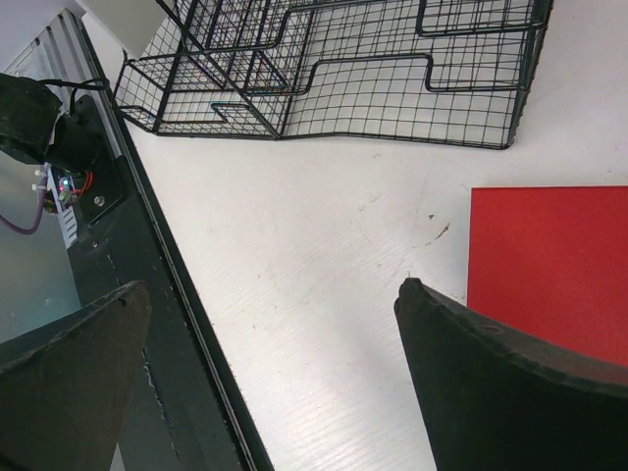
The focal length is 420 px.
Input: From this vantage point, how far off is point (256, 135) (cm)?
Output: approximately 46.1 cm
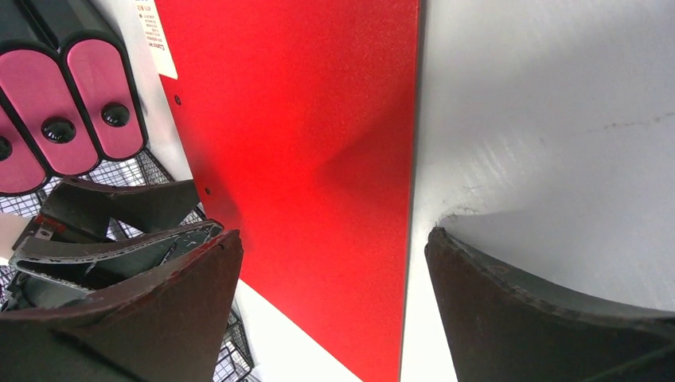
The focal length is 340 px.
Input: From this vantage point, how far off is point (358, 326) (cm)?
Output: approximately 23.5 cm
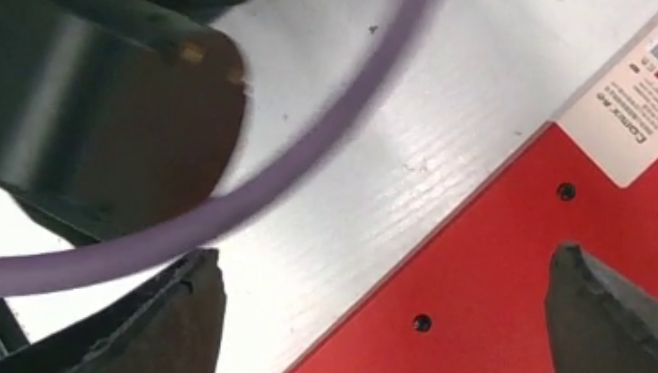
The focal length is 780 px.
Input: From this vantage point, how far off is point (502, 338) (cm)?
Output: approximately 33.8 cm
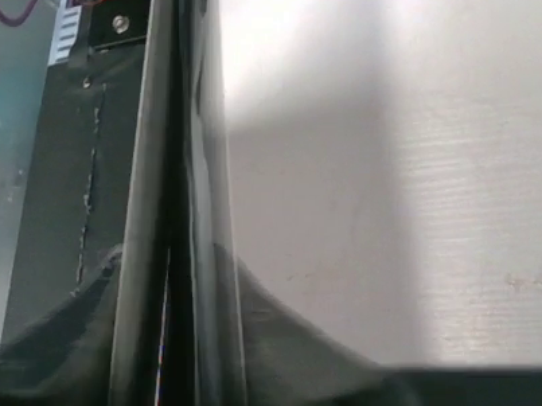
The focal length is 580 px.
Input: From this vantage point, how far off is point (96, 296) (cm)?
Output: approximately 10.2 cm
